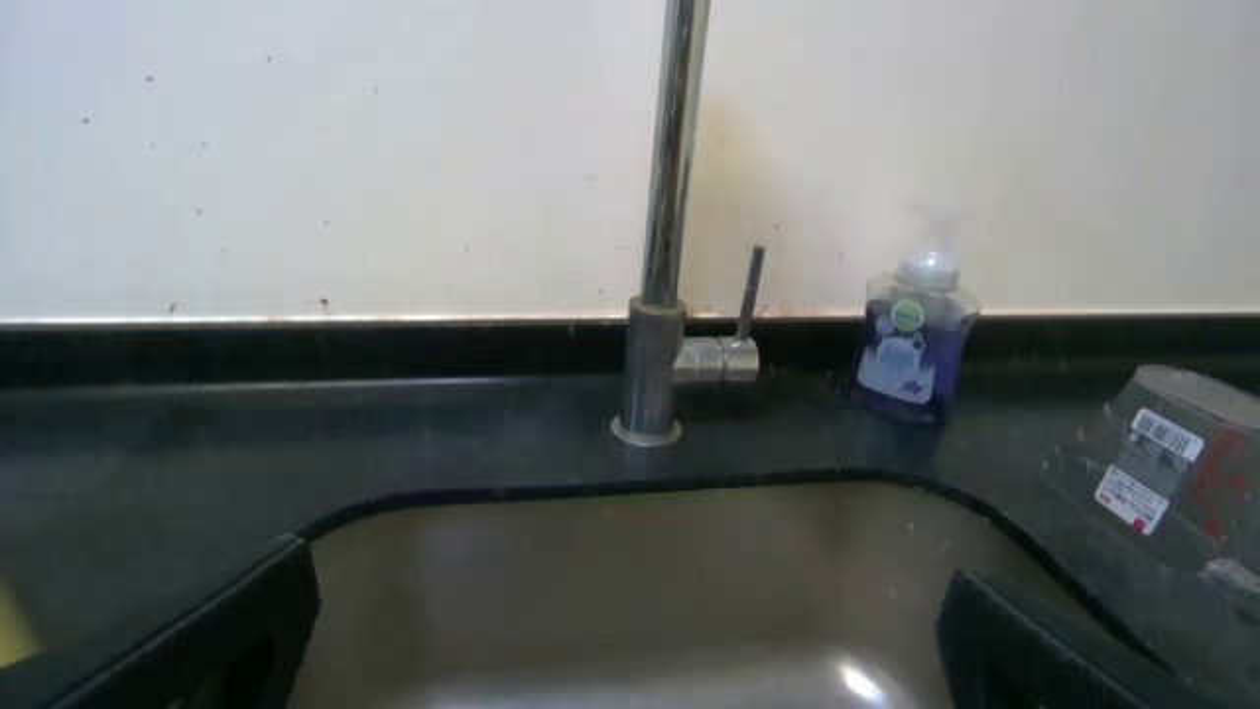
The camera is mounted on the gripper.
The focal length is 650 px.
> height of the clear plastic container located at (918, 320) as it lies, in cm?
11.3cm
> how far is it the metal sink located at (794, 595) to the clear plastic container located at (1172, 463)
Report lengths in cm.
23.0cm
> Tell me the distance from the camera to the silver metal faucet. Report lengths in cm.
41.6cm
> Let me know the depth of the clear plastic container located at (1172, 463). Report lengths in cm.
35.6cm
